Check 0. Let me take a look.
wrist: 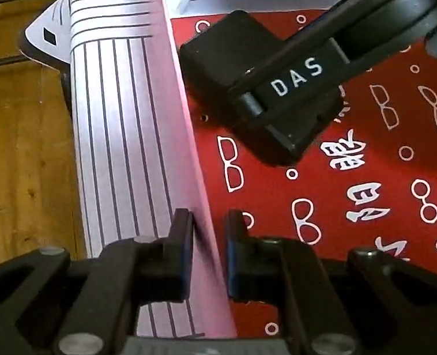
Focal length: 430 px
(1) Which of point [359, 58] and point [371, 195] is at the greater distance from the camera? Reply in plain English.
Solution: Of point [359, 58] and point [371, 195], the one farther from the camera is point [371, 195].
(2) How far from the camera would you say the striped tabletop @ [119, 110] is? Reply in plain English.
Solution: The striped tabletop @ [119, 110] lies at roughly 10.5 inches from the camera.
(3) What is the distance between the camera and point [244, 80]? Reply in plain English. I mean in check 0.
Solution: Along the camera's viewing axis, point [244, 80] is 6.1 inches out.
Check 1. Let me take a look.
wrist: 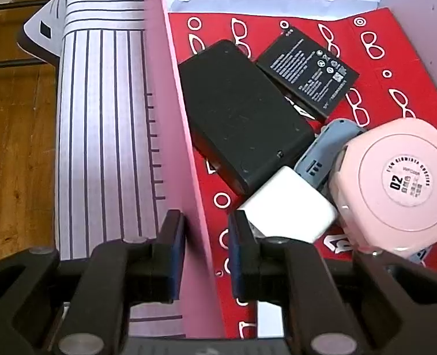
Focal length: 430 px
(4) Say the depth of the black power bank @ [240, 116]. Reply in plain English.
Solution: The distance between the lens and the black power bank @ [240, 116] is 10.2 inches.
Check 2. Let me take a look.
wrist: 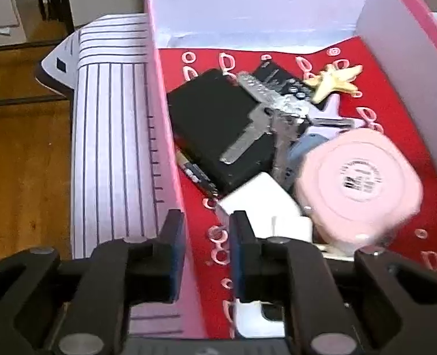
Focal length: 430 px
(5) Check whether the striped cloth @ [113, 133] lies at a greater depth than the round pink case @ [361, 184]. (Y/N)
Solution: Y
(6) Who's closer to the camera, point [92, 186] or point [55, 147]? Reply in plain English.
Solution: For point [92, 186] versus point [55, 147], closer to the camera is point [92, 186].
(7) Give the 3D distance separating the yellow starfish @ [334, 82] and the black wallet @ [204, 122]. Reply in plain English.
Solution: Going straight from the yellow starfish @ [334, 82] to the black wallet @ [204, 122] covers 4.6 inches.
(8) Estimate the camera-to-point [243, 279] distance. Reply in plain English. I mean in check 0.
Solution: Point [243, 279] is at a depth of 3.8 inches.
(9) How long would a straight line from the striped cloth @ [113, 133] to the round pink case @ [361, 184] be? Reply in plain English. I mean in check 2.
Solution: The segment joining the striped cloth @ [113, 133] and the round pink case @ [361, 184] has a length of 7.5 inches.
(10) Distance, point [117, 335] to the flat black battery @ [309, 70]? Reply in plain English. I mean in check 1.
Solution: The distance separating point [117, 335] and the flat black battery @ [309, 70] is roughly 10.3 inches.
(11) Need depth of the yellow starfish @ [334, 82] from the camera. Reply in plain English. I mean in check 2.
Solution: Looking through the camera, the yellow starfish @ [334, 82] is about 13.4 inches away.
